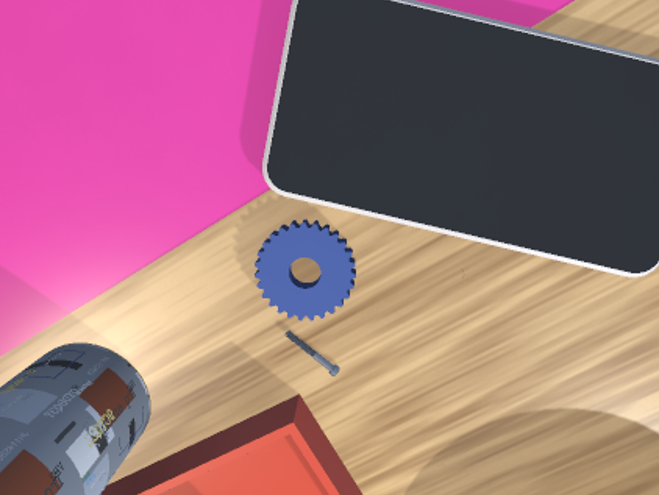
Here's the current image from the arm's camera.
**Tell me the distance from the camera to the gear at (314, 249).
A: 7.6 inches
B: 2.1 inches
C: 4.0 inches
D: 1.1 inches**
A

**What's the range from the camera to the bolt at (314, 353)?
A: 16.8 inches
B: 8.1 inches**
B

**The phone at (488, 128) is how far from the camera?
A: 4.7 inches
B: 7.0 inches**
B

**Please report the distance between the lens and point (242, 261).
A: 2.0 inches
B: 3.9 inches
C: 8.0 inches**
C

